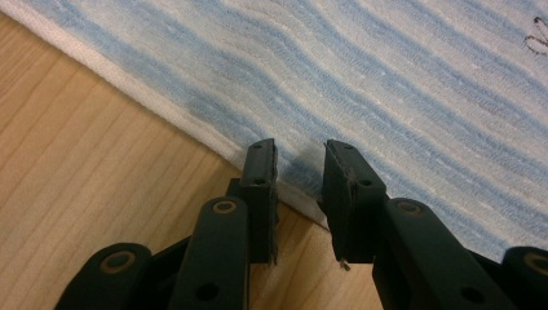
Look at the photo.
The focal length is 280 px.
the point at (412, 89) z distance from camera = 14.5cm.
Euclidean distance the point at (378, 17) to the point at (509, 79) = 8.0cm.
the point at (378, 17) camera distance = 14.8cm.
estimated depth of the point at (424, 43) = 15.0cm.
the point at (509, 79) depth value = 15.1cm.
